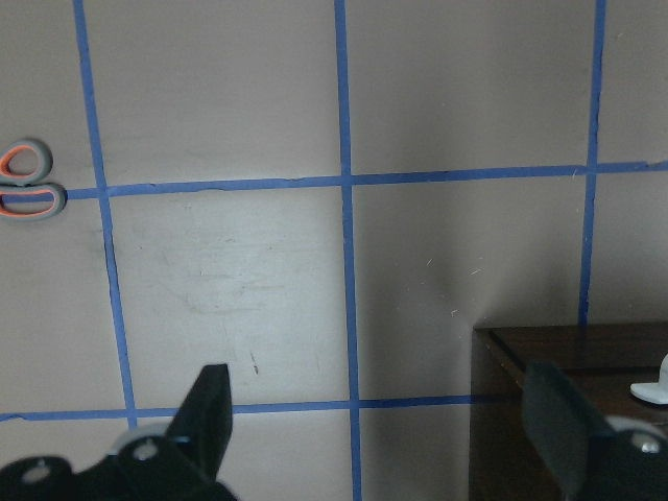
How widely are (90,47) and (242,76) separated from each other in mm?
147

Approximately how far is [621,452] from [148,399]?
0.49 m

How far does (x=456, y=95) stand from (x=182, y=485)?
45.3cm

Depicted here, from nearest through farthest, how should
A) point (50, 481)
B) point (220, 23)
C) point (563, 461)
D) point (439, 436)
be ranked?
1. point (50, 481)
2. point (563, 461)
3. point (220, 23)
4. point (439, 436)

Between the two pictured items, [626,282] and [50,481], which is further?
[626,282]

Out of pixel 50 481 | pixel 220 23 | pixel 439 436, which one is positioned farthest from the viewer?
pixel 439 436

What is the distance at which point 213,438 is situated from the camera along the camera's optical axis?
0.384 ft

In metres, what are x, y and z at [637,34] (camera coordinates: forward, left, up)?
(0.467, -0.290, 0.209)

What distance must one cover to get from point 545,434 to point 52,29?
531mm

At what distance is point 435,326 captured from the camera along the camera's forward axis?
1.624ft

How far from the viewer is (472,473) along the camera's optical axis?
1.647 feet

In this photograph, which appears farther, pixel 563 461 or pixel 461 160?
pixel 461 160

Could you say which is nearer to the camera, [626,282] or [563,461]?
[563,461]

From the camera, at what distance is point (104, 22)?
458 millimetres

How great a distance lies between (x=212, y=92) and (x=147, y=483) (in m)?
0.43

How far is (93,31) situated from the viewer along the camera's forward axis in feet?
1.50

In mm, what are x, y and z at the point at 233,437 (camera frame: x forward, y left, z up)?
(505, 110, -197)

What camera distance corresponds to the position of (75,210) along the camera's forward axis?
477mm

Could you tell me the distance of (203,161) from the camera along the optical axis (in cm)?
47.3

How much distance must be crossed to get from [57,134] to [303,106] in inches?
9.48

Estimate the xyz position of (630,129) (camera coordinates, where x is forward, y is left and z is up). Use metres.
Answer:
(0.476, -0.289, 0.118)

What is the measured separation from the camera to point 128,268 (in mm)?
484

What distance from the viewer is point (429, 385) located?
50.1 centimetres
